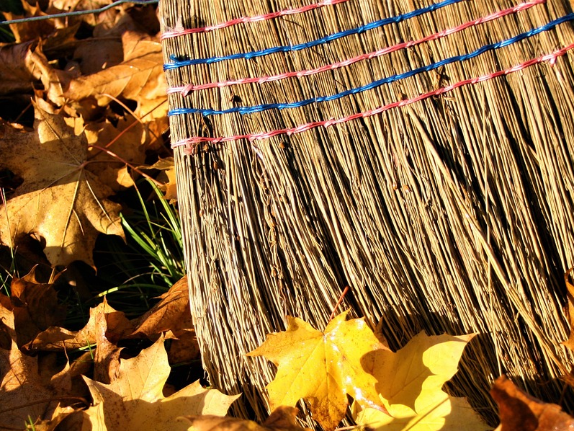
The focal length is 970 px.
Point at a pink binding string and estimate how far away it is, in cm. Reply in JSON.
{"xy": [382, 108], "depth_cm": 59.4}
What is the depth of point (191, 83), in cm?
60.8
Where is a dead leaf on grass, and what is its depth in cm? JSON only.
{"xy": [47, 187], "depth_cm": 71.2}
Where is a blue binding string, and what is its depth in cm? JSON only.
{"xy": [376, 82], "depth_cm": 59.6}
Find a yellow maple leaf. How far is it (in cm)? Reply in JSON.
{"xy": [151, 417], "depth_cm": 60.1}
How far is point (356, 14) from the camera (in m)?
0.603
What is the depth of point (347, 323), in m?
0.582
